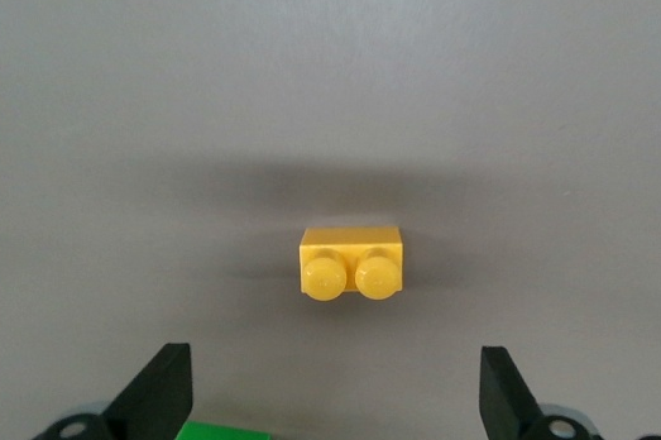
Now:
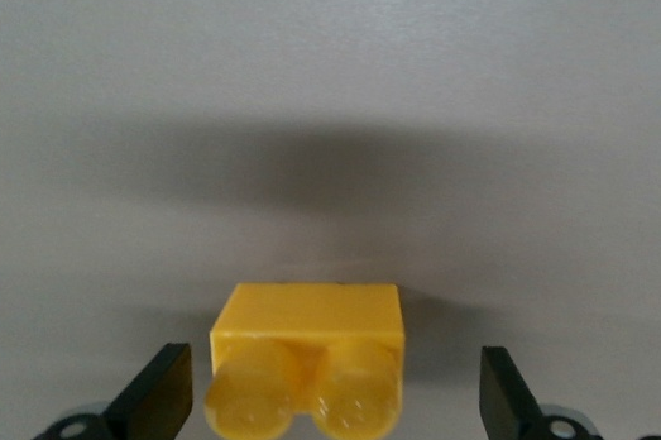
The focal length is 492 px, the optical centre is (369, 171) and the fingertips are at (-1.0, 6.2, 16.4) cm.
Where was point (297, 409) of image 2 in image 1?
[346, 285]
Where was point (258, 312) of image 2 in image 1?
[321, 239]
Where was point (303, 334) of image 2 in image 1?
[347, 246]
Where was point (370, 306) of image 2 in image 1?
[383, 235]
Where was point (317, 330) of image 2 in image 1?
[354, 244]
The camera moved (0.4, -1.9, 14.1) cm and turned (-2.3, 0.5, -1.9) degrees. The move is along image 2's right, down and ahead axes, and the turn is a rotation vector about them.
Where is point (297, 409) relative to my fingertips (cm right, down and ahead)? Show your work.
In image 1: (346, 285)
Lens distortion: small
Without the rotation = (346, 285) rotated by (2.3, -0.5, 1.9) degrees = (338, 264)
Shift in y = 264 - 409 = -145 px
Pixels from centre = 264 - 171 = 93 px
Depth = (focal length * move down - pixels from centre * move ahead) / shift = (492 * (-1.9) - 93 * 14.1) / (-145) = (-934.8 - 1311.3) / (-145) = -2246.1 / (-145) = 15.5 cm
Right of the camera = (x - centre x) * depth / focal length = (297 - 369) * 15.5 / 492 = -2.3 cm
Down from the camera = (y - centre y) * depth / focal length = (409 - 171) * 15.5 / 492 = 7.5 cm
From the fingertips = (right, down, depth) - fingertips = (-2.3, 7.5, 15.5) - (-1.0, 6.2, 16.4) = (-1.3, 1.3, -0.9) cm
Between the fingers? maybe
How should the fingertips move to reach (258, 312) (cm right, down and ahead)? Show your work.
In image 1: (321, 239)
Lens distortion: small
Without the rotation = (321, 239) rotated by (2.3, -0.5, 1.9) degrees = (315, 217)
Shift in y = 217 - 312 = -95 px
Pixels from centre = 217 - 171 = 46 px
Depth = (focal length * move down - pixels from centre * move ahead) / shift = (492 * (-1.9) - 46 * 14.1) / (-95) = (-934.8 - 648.6) / (-95) = -1583.4 / (-95) = 16.7 cm
Right of the camera = (x - centre x) * depth / focal length = (258 - 369) * 16.7 / 492 = -3.8 cm
Down from the camera = (y - centre y) * depth / focal length = (312 - 171) * 16.7 / 492 = 4.8 cm
From the fingertips = (right, down, depth) - fingertips = (-3.8, 4.8, 16.7) - (-1.0, 6.2, 16.4) = (-2.8, -1.4, 0.3) cm
Between the fingers? maybe
